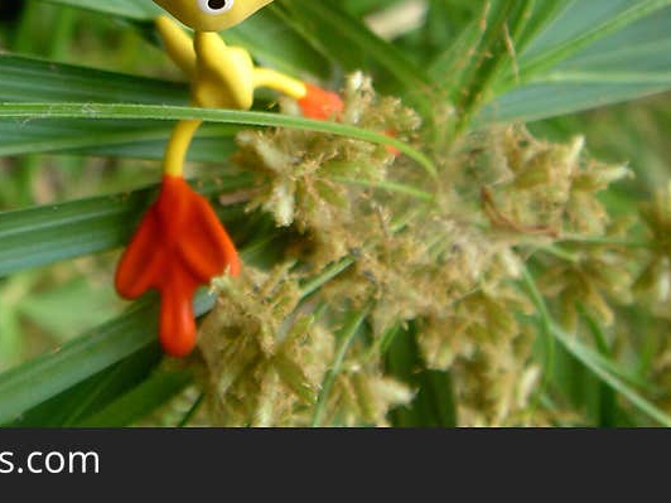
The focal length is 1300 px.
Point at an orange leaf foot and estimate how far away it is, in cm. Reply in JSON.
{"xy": [175, 259], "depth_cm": 17.3}
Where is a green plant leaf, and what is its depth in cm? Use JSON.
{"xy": [48, 371], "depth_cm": 17.5}
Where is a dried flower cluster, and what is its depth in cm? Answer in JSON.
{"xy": [471, 283], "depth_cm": 17.8}
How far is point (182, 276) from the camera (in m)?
0.173
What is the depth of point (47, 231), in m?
0.177
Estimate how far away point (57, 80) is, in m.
0.176
